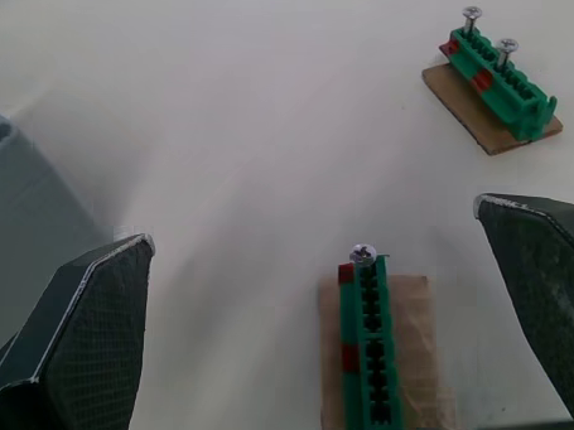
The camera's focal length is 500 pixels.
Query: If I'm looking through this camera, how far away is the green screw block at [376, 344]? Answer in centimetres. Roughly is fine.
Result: Around 12 cm.
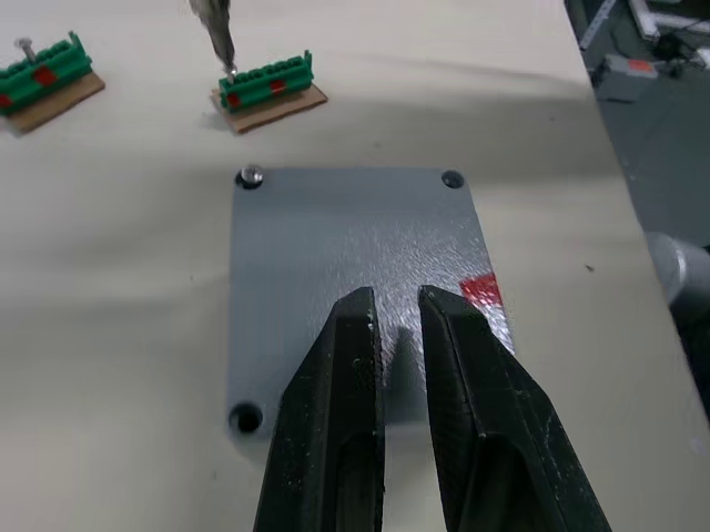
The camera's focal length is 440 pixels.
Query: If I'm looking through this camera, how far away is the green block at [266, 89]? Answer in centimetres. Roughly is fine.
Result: Around 21 cm.
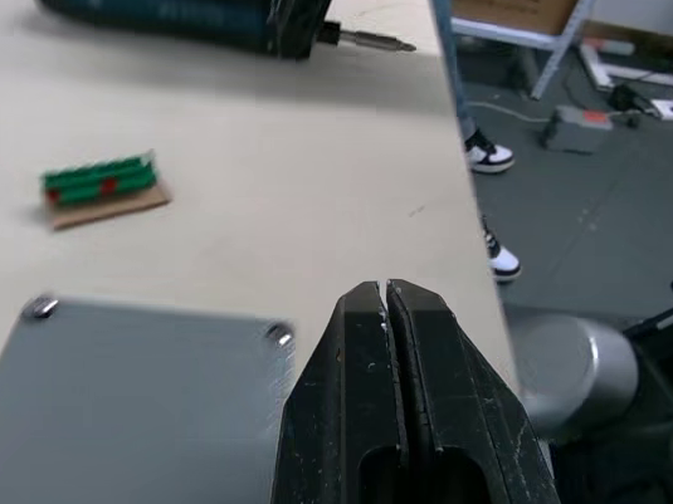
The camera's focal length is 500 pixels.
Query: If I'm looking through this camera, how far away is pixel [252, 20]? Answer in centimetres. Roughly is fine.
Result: Around 30 cm.
